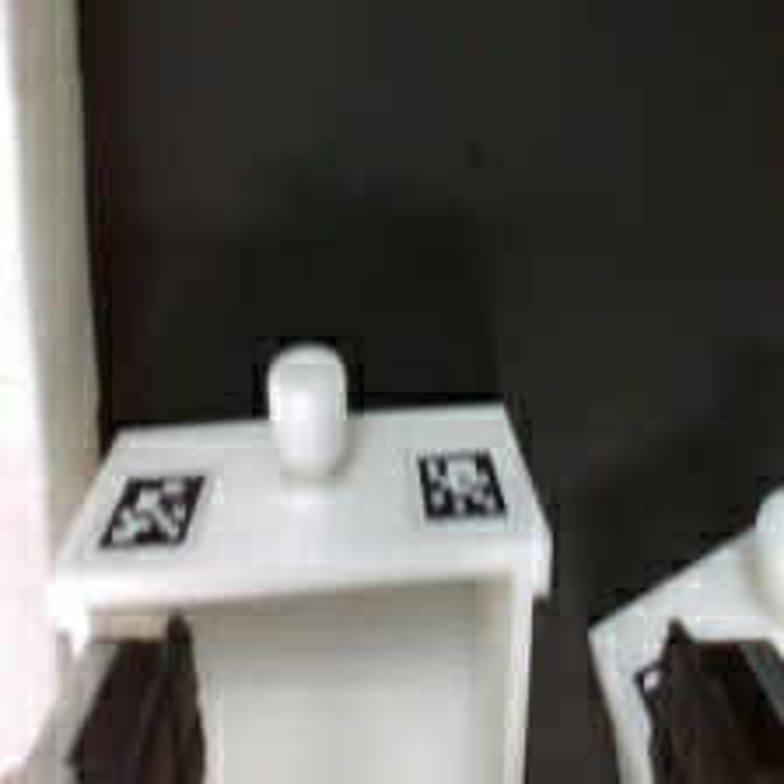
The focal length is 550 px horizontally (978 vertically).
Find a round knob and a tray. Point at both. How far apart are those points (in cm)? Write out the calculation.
Round knob: pixel (309, 404), depth ~ 13.3 cm
Tray: pixel (316, 579), depth ~ 12.6 cm
Gap across the image ~ 2.2 cm
Depth gap = 13.3 - 12.6 = 0.7 cm
Straight-line distance = sqrt(gap across the image**2 + depth gap**2) = sqrt(2.2**2 + 0.7**2) = 2.3 cm
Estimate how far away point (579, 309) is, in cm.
16.4
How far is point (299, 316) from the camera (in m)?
0.16
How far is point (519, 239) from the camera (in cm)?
15.8
